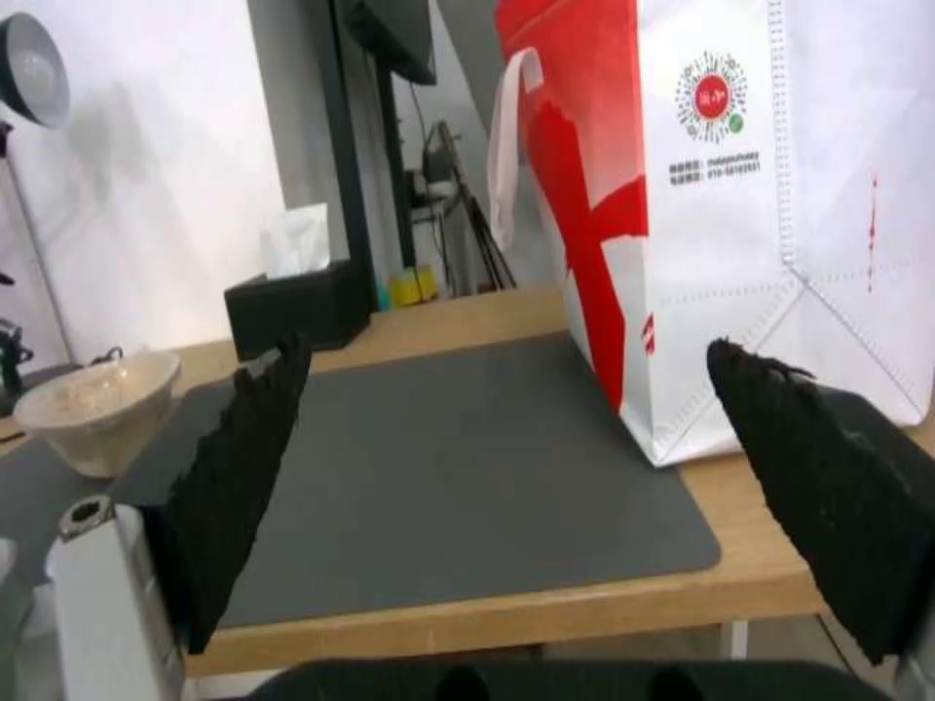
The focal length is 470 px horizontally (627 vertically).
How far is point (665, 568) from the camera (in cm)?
29.4
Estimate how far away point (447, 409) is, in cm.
51.7
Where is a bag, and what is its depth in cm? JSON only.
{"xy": [731, 152], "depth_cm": 31.4}
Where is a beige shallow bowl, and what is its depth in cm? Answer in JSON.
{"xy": [95, 426], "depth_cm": 44.7}
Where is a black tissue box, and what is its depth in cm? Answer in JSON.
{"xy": [322, 305], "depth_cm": 75.5}
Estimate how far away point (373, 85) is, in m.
1.435
